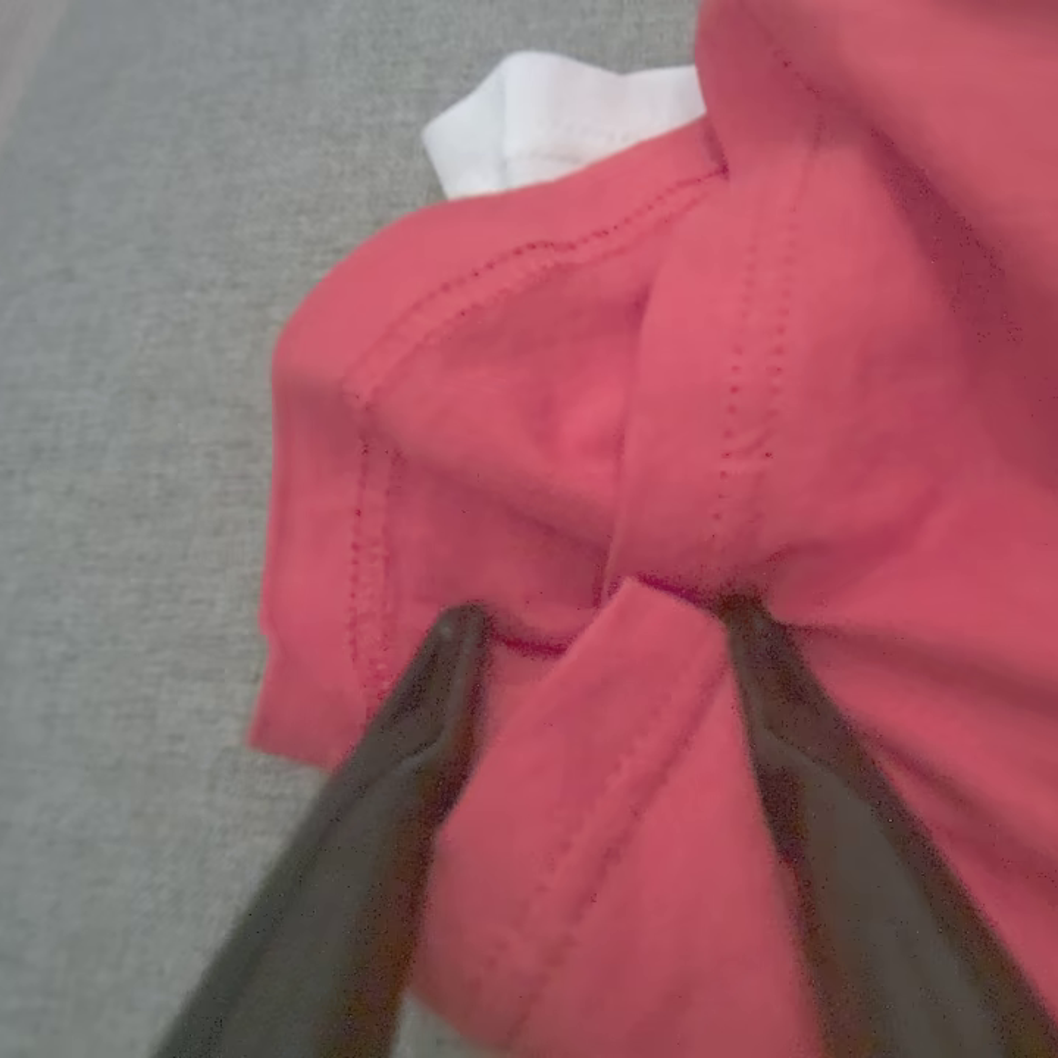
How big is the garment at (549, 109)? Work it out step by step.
Physical size ≈ 3.5 cm
Edge pixels: (433, 159), (641, 70)
Size in pixels = sqrt((641 - 433)^2 + (159 - 70)^2) = 226 px
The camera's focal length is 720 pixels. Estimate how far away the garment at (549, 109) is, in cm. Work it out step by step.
Depth = focal length * physical size / size in pixels = 720 * 3.5 / 226 = 11.2 cm
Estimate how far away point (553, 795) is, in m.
0.079
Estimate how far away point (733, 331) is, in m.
0.083
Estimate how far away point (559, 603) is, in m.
0.098
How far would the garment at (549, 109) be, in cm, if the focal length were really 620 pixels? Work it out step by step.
Depth = focal length * physical size / size in pixels = 620 * 3.5 / 226 = 9.6 cm
